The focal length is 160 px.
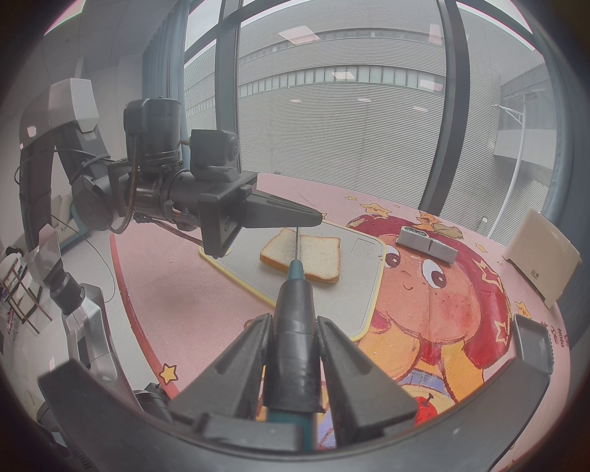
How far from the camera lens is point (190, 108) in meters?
1.288

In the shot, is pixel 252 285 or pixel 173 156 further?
pixel 252 285

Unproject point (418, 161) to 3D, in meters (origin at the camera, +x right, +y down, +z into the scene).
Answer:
(0.627, -0.380, 0.637)

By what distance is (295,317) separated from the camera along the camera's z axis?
74 mm

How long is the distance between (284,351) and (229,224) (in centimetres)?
9.8

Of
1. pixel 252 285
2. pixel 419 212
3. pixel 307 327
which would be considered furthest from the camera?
pixel 419 212

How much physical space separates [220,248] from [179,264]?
5.71 inches

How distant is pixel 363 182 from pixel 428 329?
0.877 meters

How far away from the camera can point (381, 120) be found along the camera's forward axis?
642 mm

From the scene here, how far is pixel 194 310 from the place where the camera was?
14.8cm

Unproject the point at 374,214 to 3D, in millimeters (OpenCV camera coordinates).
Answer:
(193, -54, 360)

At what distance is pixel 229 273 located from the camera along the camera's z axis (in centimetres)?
19.2

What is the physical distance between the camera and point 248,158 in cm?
125.8

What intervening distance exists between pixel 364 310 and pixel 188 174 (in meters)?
0.223

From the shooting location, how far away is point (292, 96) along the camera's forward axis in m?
0.805

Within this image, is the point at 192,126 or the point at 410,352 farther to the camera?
the point at 192,126

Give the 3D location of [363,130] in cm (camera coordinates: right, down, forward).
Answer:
(37.0, -56.7, 71.8)

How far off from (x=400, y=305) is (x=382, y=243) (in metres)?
0.120

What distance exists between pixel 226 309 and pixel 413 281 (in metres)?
0.242

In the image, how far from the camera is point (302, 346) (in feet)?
0.207

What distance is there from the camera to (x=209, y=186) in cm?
12.3

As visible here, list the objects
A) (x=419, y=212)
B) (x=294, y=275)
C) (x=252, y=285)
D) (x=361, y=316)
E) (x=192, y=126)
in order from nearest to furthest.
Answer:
(x=294, y=275), (x=361, y=316), (x=252, y=285), (x=419, y=212), (x=192, y=126)

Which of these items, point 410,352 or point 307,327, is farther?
point 410,352
